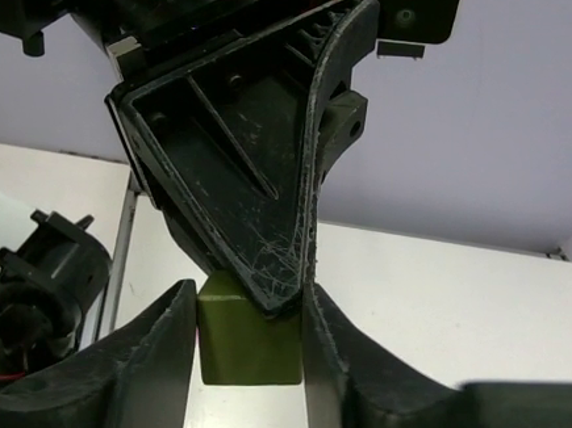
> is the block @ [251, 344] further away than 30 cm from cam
No
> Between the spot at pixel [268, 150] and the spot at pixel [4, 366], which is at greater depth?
spot at pixel [4, 366]
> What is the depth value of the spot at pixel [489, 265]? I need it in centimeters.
76.4
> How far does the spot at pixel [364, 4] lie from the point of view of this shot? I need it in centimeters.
19.1
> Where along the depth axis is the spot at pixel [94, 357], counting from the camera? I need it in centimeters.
8.8
